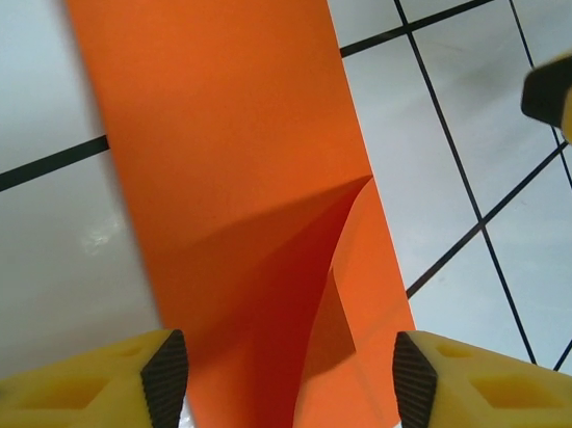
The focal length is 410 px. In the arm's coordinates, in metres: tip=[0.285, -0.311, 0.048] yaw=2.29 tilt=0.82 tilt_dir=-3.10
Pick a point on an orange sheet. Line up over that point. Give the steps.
Orange sheet: at (208, 46)
Where the gripper would land: (220, 326)
Gap right in the picture ~ -0.007 m
Gap up in the picture ~ 0.089 m
Picture right, in the arm's axes = (cos(yaw), sin(yaw)) = (cos(2.29), sin(2.29)) = (-0.659, 0.752)
Picture up, in the arm's axes = (-sin(yaw), cos(yaw)) = (-0.752, -0.659)
Move = gap right * picture right + gap up * picture up = -0.007 * (-0.659, 0.752) + 0.089 * (-0.752, -0.659) = (-0.062, -0.064) m
New position = tip + move = (0.285, -0.311) + (-0.062, -0.064) = (0.223, -0.375) m
Length of the move = sqrt((-0.062)**2 + (-0.064)**2) = 0.089 m
Lined up to begin with (within 0.02 m)? 0.089 >= 0.02, so no
